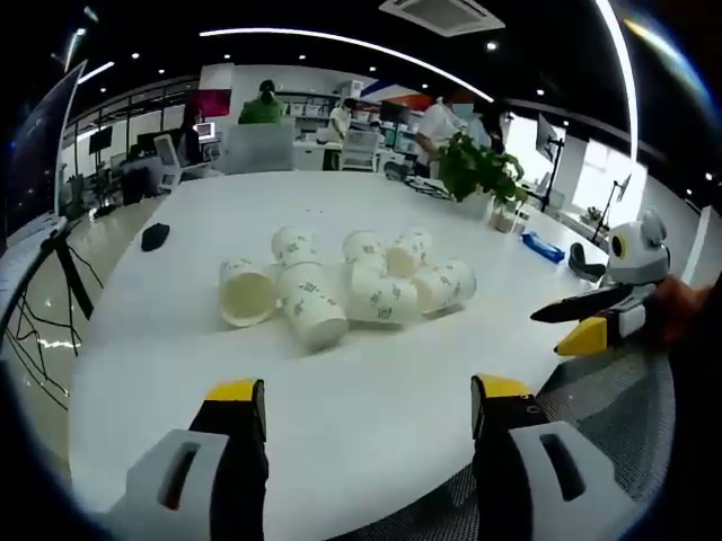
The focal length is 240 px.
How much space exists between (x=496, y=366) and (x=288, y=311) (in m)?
0.276

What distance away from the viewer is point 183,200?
60.5cm

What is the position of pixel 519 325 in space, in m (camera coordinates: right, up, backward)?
(0.261, -0.095, -0.343)

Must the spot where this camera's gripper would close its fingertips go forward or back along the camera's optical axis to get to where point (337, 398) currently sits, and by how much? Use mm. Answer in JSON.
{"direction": "forward", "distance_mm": 90}

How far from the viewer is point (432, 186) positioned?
1159mm

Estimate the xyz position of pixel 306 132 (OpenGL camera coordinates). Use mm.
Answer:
(-1191, 2666, -3959)

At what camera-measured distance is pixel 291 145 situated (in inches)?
53.02

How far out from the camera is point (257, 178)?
0.870m

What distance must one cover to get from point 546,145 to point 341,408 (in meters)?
2.389

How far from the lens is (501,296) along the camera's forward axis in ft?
1.345

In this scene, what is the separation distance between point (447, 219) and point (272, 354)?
26.50 inches

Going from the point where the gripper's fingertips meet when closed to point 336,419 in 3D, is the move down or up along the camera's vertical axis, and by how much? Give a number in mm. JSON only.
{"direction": "down", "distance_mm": 92}

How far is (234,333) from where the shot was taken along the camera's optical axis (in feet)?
0.835

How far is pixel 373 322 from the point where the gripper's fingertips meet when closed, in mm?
190

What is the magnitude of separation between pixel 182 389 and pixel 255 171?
4.765ft

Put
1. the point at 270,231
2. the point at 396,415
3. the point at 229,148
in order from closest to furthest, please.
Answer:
the point at 396,415, the point at 270,231, the point at 229,148

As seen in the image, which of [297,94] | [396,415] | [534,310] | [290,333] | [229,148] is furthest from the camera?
[297,94]

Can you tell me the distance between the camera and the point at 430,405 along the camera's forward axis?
0.715 ft

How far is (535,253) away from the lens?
65.9 cm

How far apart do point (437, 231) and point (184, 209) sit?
2.462 ft

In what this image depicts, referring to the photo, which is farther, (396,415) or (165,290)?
(165,290)

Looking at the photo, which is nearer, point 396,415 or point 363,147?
point 396,415

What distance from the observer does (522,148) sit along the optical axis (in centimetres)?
395.5

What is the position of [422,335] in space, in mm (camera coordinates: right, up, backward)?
(73, -87, -304)

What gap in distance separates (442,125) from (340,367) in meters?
1.689

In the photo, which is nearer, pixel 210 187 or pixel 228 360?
pixel 228 360

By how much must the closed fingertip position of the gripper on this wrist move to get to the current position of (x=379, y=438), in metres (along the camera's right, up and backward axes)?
(0.014, -0.107, -0.058)
